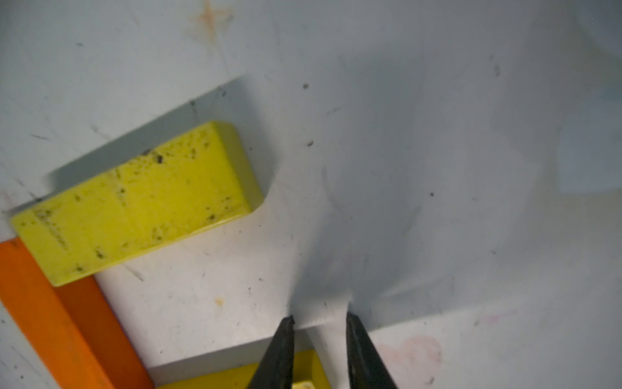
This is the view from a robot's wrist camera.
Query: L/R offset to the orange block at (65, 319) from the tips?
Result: 102 mm left
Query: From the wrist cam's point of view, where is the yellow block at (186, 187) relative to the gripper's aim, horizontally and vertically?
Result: 42 mm left, 60 mm up
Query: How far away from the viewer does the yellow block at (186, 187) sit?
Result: 71 mm
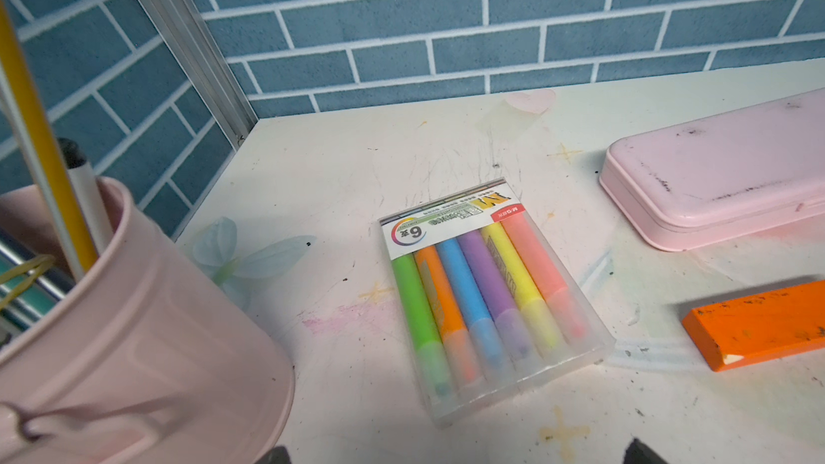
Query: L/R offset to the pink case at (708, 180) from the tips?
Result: 157 mm right
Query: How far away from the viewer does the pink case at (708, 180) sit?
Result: 210 mm
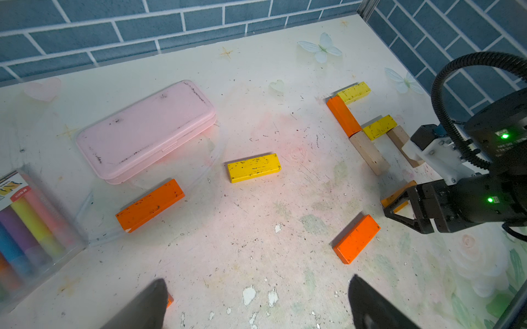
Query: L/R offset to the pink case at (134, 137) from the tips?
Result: 186 mm left
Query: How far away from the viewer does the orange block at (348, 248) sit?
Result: 295 mm
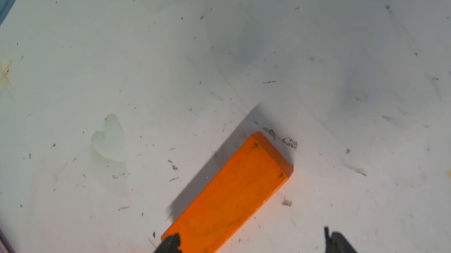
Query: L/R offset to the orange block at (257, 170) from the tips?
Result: 5 mm right
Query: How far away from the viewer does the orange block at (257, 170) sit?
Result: 138 mm
